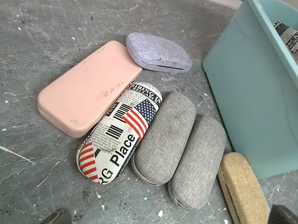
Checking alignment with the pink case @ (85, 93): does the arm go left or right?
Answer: That's left.
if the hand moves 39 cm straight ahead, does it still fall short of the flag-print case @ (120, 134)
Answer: No
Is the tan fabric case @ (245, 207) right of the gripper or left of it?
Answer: Right!
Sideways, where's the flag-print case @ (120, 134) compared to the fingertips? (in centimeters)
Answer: That's 6.4 cm left.
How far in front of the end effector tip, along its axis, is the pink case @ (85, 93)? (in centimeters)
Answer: Estimated 18.8 cm.
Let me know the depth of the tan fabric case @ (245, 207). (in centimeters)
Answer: The camera is 30.5 cm from the tan fabric case @ (245, 207).
